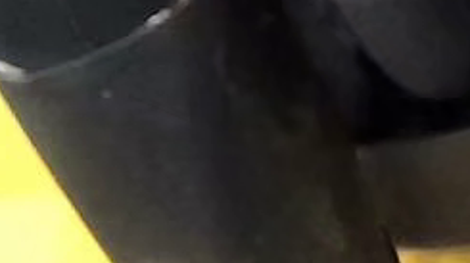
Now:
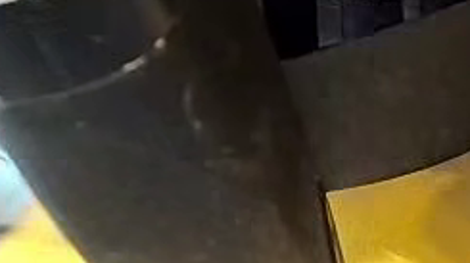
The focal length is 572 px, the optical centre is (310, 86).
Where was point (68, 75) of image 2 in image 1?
on the gripper
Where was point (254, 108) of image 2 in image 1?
on the gripper
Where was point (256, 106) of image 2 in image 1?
on the gripper
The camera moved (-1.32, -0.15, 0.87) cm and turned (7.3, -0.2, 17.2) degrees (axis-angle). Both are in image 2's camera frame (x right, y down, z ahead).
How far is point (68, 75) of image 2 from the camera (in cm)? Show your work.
Match in image 1: it moves with the camera, so can't triangulate
Estimated depth ≈ 5.2 cm
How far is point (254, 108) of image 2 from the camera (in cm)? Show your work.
Match in image 1: it moves with the camera, so can't triangulate
Estimated depth ≈ 6.1 cm
